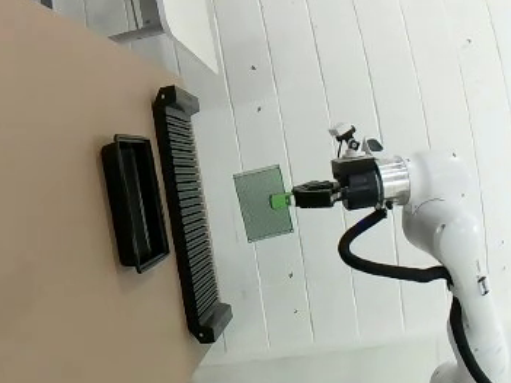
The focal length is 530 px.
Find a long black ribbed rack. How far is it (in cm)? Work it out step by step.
Position in the image: (208, 315)
Edge pixels: (171, 86), (212, 342)
Span in the image = sqrt((212 - 171)**2 + (342 - 86)**2) = 259 px
True span ~ 47.4 cm
Depth = focal length * true span / span in the image = 530 * 47.4 / 259 = 97.0 cm
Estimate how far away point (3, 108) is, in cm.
47.4
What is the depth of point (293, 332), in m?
2.17
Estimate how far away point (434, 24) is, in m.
1.78
